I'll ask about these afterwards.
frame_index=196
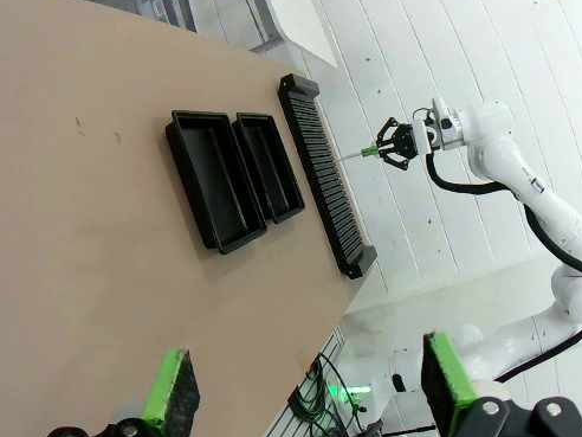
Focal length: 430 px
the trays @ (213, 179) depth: 59.3 centimetres
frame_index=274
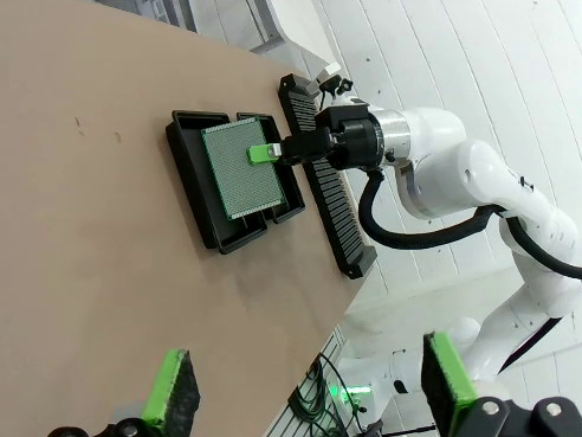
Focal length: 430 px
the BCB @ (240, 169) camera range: 54.6 centimetres
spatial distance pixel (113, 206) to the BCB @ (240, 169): 18.4 centimetres
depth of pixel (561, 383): 188.7 centimetres
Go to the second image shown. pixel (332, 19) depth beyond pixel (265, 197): 143.0 centimetres
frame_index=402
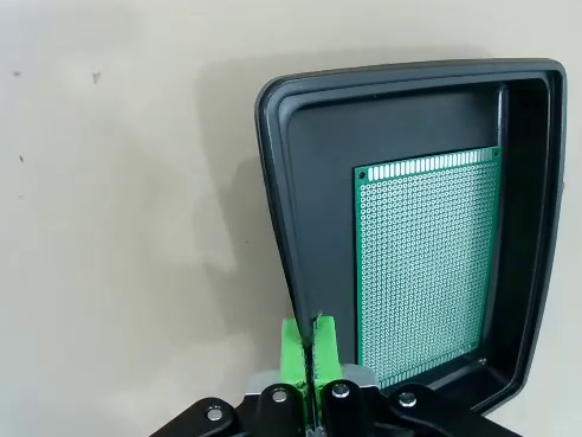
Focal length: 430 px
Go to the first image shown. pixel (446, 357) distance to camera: 11.7 centimetres
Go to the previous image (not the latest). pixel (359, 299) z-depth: 223.1 centimetres
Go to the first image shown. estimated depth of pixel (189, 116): 53.2 centimetres
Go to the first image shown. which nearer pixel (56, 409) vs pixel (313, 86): pixel (56, 409)
